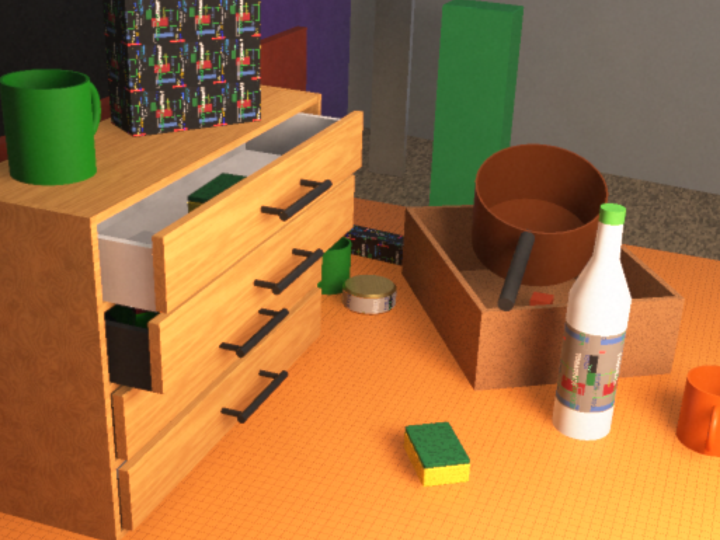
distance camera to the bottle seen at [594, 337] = 1.24 m.
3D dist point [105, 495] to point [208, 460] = 0.18 m.
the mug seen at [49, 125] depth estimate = 1.00 m.
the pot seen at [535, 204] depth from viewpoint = 1.68 m.
